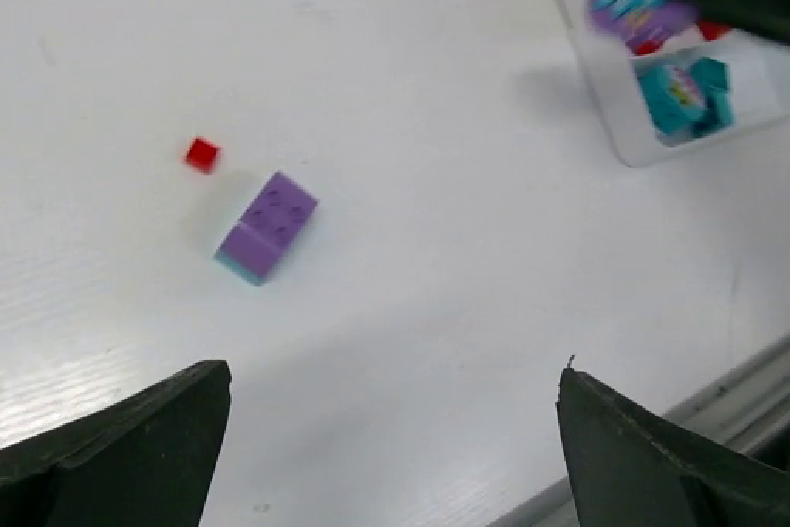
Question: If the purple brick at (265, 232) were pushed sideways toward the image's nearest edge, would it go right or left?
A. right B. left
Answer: B

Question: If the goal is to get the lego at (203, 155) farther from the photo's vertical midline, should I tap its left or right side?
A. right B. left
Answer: A

